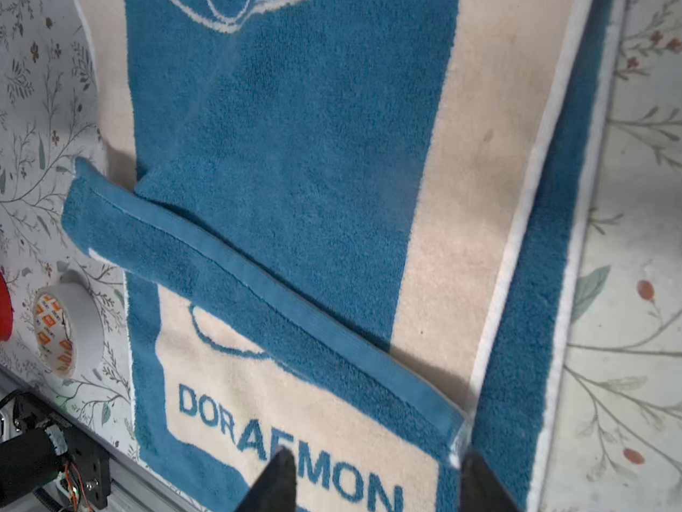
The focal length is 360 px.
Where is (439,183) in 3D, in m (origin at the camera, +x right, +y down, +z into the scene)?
(0.050, -0.034, 0.178)

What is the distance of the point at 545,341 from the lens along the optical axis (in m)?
0.16

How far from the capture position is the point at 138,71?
0.940 ft

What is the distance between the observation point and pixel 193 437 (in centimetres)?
33.1

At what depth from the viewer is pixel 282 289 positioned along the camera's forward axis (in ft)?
0.75

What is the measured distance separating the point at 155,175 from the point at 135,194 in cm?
2.4

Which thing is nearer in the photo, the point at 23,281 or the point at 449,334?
the point at 449,334

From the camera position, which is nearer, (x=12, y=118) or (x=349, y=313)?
(x=349, y=313)

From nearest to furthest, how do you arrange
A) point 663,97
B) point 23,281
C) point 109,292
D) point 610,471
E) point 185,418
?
point 663,97 → point 610,471 → point 185,418 → point 109,292 → point 23,281

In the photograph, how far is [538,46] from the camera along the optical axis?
0.15 meters

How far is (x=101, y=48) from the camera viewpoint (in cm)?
30.9

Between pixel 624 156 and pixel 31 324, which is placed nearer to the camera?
pixel 624 156

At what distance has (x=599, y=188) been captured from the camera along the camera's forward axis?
14.5 centimetres

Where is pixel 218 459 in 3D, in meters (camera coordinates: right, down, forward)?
(-0.101, 0.161, 0.316)

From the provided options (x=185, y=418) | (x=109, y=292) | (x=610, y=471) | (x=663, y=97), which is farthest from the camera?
(x=109, y=292)

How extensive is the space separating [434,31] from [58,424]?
1.851 feet

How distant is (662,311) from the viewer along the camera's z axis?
13.6 cm

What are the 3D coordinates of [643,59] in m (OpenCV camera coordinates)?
(0.119, -0.072, 0.131)

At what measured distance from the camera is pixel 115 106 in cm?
31.7

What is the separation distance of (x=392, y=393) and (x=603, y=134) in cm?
15.3

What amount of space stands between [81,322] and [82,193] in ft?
0.47

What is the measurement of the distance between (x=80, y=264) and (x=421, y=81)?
391mm

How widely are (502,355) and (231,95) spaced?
203 mm
